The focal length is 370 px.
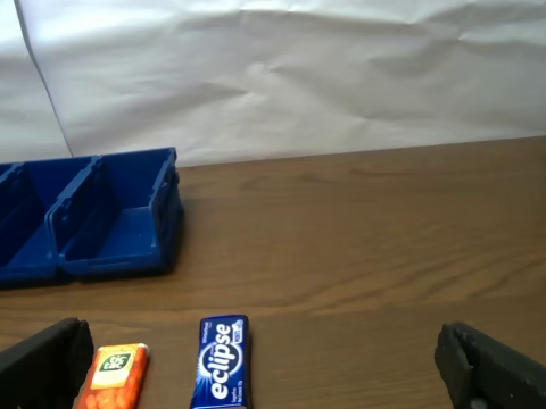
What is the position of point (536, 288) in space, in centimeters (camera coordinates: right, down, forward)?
(23.5, 7.5, 33.3)

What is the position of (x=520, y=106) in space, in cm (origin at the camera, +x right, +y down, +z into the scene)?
(39.4, -15.7, 59.6)

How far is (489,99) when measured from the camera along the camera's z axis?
0.584 meters

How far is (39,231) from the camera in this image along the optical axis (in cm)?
46.1

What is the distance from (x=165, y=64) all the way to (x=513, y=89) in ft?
1.728

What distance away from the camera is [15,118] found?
54.9cm

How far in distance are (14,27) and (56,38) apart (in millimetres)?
53

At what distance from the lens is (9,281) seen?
360 millimetres

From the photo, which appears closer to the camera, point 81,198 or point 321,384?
point 321,384

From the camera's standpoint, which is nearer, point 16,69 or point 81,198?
point 81,198

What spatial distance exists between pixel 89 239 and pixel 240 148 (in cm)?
27.6

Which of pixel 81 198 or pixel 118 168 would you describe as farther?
pixel 118 168

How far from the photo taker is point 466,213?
0.445 m

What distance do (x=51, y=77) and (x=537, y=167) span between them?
2.303 ft

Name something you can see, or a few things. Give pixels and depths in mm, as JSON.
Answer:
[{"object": "blue pack", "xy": [220, 361], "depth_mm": 258}, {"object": "tray", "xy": [64, 222], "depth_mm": 355}, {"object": "orange box", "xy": [116, 372], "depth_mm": 263}]

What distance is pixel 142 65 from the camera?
1.698ft

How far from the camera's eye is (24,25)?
0.486 meters

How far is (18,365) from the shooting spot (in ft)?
0.226
